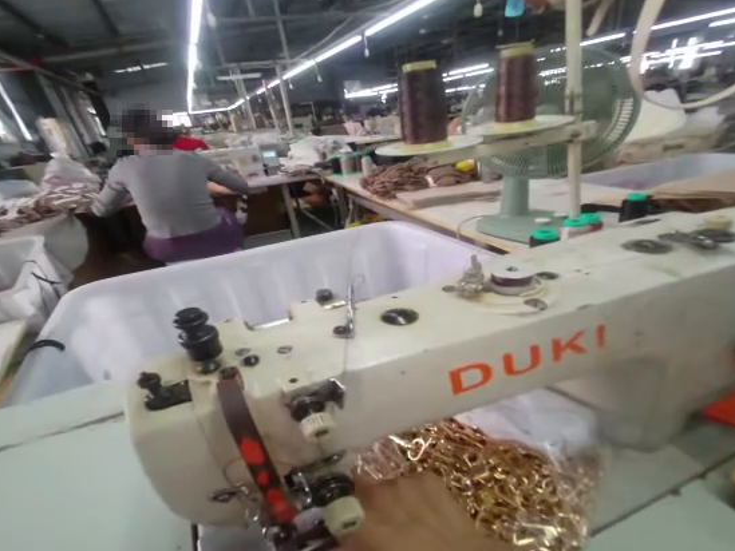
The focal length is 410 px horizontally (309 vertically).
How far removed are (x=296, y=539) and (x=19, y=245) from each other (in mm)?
1752

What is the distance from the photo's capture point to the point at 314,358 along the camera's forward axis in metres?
0.209

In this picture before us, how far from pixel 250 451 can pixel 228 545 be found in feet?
0.808

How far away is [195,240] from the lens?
1738mm

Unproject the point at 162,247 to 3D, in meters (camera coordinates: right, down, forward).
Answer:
(-0.893, -0.159, 1.735)

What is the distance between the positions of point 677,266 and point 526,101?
0.349 m

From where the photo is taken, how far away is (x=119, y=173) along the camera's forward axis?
1542mm

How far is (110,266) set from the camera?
81.28 inches

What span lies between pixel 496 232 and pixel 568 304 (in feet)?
2.729

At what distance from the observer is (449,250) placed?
1154mm

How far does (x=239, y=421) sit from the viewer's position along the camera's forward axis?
0.152 meters

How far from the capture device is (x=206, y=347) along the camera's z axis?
0.210 metres

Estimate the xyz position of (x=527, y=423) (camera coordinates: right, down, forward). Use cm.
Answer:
(12.3, 15.3, 34.0)

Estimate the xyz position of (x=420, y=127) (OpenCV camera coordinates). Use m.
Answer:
(0.060, -0.227, 0.468)

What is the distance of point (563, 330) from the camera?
0.245 metres

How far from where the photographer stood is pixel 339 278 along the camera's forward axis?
129.1 centimetres
